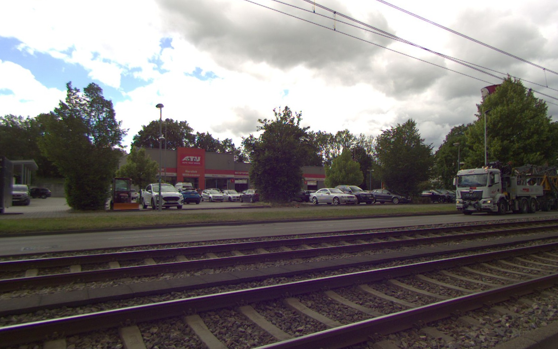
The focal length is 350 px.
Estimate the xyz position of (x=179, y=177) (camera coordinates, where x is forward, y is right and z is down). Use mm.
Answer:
(60236, -17560, 469)

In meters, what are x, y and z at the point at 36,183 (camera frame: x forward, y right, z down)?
(77.30, -55.53, 1.97)

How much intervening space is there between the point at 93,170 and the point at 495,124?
33.6 m

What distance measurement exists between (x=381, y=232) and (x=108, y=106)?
1723cm

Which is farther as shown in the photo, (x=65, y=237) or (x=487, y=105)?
(x=487, y=105)

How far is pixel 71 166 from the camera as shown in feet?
61.2

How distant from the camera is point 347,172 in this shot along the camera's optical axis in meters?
49.3

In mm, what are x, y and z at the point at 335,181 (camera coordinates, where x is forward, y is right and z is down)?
(51023, 8211, 962)

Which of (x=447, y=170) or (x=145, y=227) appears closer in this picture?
(x=145, y=227)

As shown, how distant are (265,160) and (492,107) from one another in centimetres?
2249

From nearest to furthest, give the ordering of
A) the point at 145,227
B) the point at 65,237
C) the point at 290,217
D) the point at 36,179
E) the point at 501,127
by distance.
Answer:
the point at 65,237, the point at 145,227, the point at 290,217, the point at 501,127, the point at 36,179

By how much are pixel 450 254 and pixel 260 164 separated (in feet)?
64.6

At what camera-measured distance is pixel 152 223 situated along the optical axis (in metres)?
14.4

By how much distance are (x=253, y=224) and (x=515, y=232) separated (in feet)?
30.6

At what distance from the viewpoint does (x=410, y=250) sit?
24.8ft

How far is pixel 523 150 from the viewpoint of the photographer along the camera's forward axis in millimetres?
32342

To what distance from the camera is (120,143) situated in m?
20.9

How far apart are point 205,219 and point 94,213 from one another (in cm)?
501

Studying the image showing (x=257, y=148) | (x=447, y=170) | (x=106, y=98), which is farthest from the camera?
(x=447, y=170)

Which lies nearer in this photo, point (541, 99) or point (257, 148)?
point (257, 148)

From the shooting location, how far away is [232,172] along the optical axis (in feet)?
217

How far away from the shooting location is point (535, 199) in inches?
1072

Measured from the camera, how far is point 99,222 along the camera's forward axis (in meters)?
13.6
